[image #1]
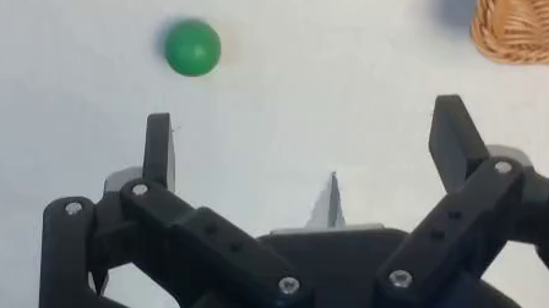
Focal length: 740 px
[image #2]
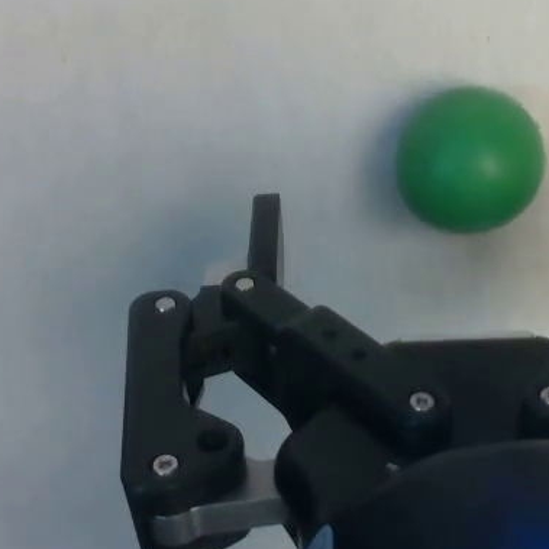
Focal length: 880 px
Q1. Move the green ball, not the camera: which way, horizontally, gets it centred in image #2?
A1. Left

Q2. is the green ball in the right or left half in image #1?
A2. Left

